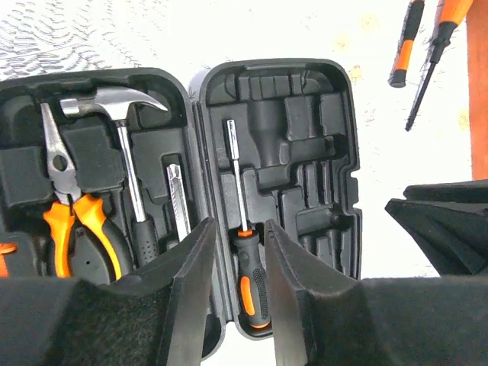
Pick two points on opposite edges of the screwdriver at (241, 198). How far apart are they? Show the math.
Physical size ≈ 19.7 cm
Edge pixels: (231, 119), (258, 329)
Size in pixels = √((258 − 231)² + (329 − 119)²) = 212 px
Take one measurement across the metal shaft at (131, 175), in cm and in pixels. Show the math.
Physical size ≈ 7.5 cm
Edge pixels: (120, 125), (141, 221)
Size in pixels = √((141 − 120)² + (221 − 125)²) = 98 px
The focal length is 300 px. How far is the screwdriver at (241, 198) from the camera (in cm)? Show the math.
Distance = focal length × physical size / size in pixels = 300 × 19.7 / 212 = 27.9 cm
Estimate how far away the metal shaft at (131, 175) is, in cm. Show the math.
Distance = focal length × physical size / size in pixels = 300 × 7.5 / 98 = 23.0 cm
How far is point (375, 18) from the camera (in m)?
0.308
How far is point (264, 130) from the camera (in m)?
0.268
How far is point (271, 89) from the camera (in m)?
0.261
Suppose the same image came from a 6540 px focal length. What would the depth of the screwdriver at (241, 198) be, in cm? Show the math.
Distance = focal length × physical size / size in pixels = 6540 × 19.7 / 212 = 607.7 cm
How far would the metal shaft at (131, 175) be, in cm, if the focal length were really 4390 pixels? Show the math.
Distance = focal length × physical size / size in pixels = 4390 × 7.5 / 98 = 336.0 cm
